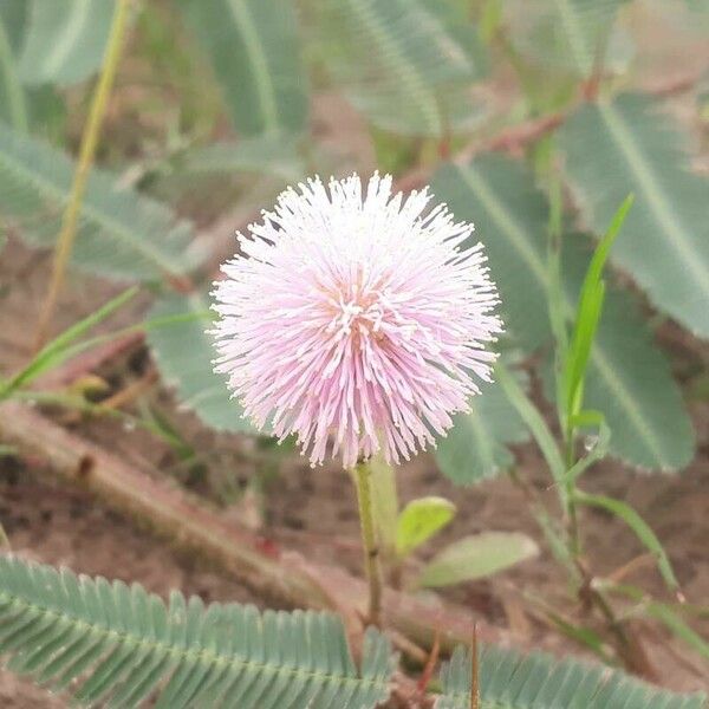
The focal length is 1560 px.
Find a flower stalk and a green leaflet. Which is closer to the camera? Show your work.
Flower stalk: at (369, 540), depth ≈ 10.4 cm
Green leaflet: at (527, 318), depth ≈ 12.8 cm
Depths: 10.4 < 12.8
Answer: flower stalk
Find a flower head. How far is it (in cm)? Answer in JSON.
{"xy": [356, 319], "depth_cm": 9.2}
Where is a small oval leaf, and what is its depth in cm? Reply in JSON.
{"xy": [477, 558], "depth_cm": 12.2}
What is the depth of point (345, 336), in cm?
9.2
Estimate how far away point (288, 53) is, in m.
0.154
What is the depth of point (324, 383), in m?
0.091
